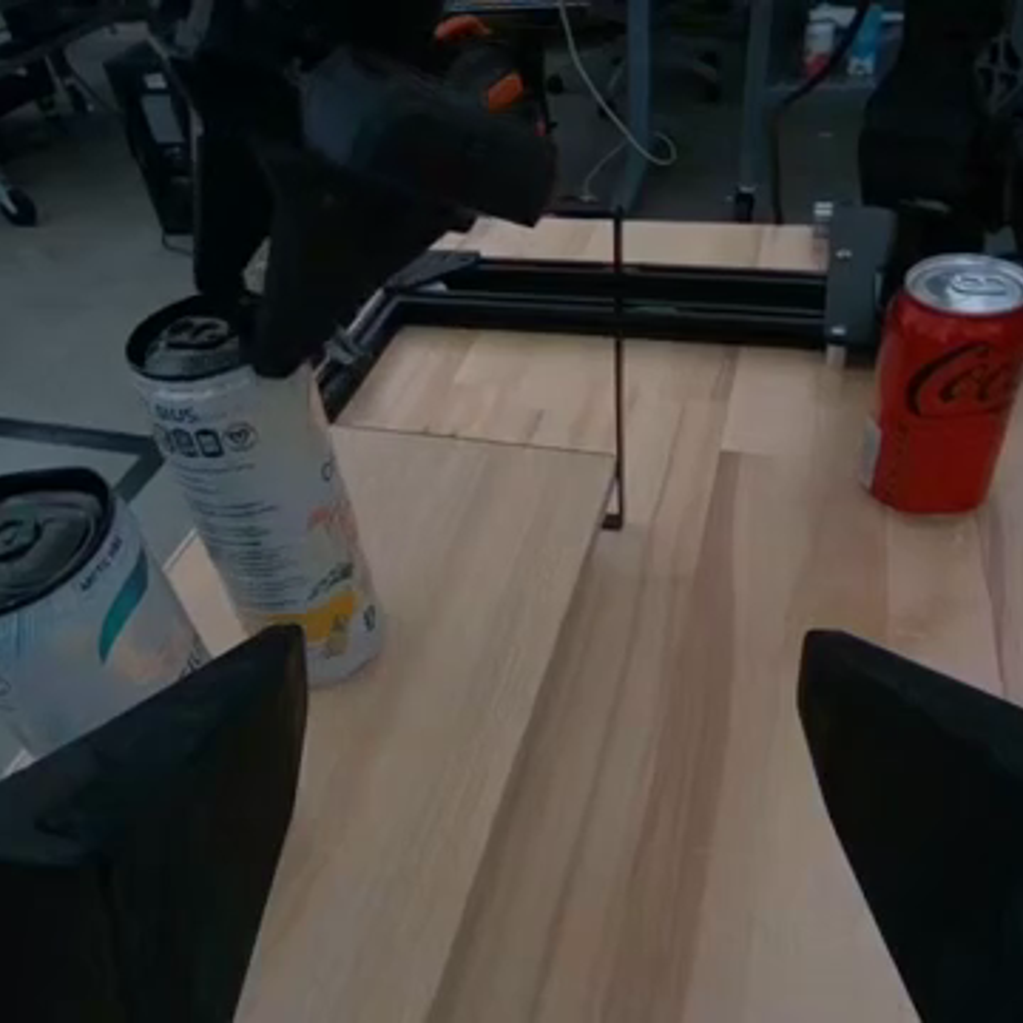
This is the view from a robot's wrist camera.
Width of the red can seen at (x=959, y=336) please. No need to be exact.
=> Roughly 0.06 metres
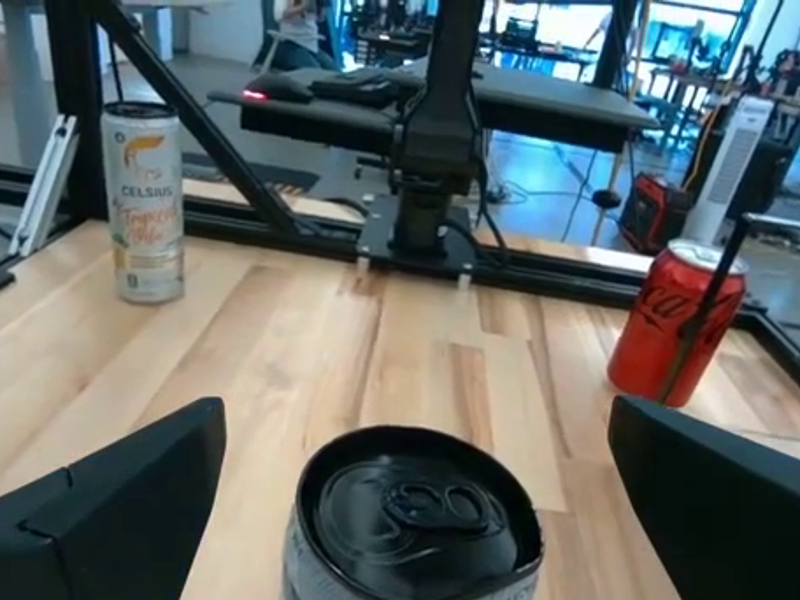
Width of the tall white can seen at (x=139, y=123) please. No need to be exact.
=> Roughly 0.06 metres
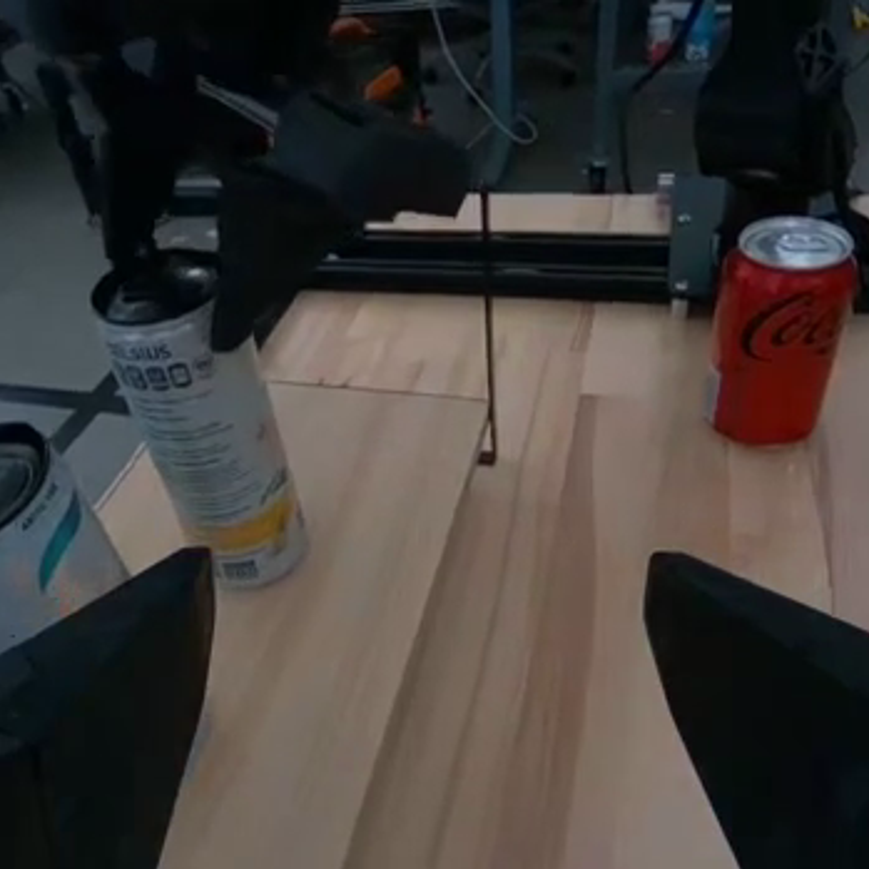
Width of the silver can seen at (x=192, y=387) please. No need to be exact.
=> Roughly 0.05 metres
